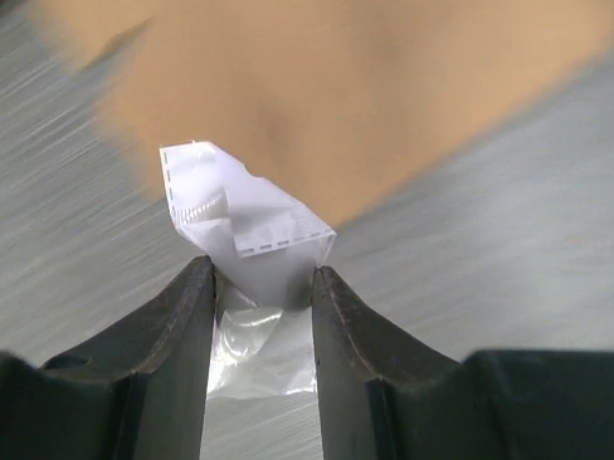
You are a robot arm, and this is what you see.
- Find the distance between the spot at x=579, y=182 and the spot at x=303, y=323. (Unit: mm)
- 159 millimetres
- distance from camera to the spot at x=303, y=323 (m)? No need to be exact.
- 0.16 metres
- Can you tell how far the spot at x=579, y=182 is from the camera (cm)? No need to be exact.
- 24 centimetres
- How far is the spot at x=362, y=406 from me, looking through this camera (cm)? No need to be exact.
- 7 centimetres
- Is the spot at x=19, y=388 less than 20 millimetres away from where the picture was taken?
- no
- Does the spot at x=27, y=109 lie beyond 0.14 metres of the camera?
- yes
